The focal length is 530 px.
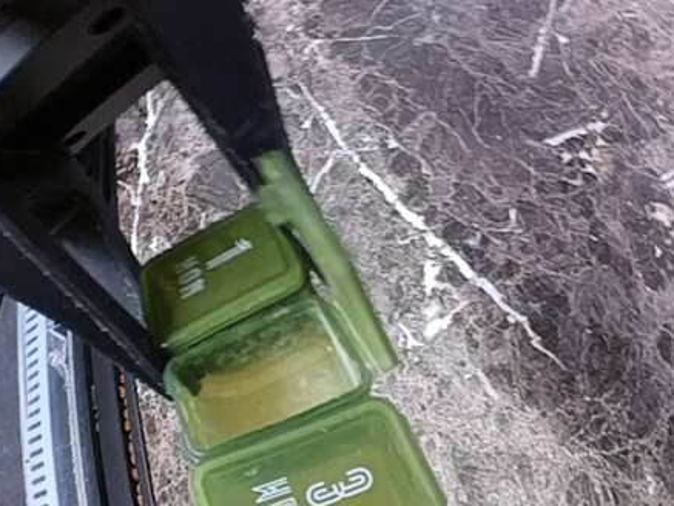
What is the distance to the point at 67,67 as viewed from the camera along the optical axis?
0.309 ft

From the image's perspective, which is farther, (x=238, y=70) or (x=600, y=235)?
(x=600, y=235)

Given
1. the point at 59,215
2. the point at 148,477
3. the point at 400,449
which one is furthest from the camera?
the point at 148,477

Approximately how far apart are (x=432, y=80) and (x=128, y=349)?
0.960 feet

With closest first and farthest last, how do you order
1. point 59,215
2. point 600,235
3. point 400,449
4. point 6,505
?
point 400,449 < point 59,215 < point 600,235 < point 6,505

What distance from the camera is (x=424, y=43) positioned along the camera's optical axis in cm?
36.0

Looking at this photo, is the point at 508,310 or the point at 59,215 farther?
the point at 508,310

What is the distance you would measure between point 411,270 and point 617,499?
0.159 meters

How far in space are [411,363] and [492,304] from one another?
5.1 centimetres

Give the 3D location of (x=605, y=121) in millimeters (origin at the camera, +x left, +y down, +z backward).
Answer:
(-157, -78, -277)

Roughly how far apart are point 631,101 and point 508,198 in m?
0.103

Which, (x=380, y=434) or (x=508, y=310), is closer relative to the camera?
(x=380, y=434)

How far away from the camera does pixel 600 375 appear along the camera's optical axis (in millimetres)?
222

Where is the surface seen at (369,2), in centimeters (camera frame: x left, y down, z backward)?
(-2.8, -20.8, -40.6)

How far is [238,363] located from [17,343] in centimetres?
38.8

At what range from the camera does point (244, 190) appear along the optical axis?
0.362 metres

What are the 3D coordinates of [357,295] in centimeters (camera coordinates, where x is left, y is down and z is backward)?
(-0.4, 0.9, -10.6)

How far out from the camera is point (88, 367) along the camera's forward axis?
35.2 centimetres

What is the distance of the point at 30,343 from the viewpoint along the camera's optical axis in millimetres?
387

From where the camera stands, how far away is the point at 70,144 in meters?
0.133

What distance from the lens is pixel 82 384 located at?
0.343 m

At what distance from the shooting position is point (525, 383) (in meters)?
0.236

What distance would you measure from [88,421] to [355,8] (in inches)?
15.01
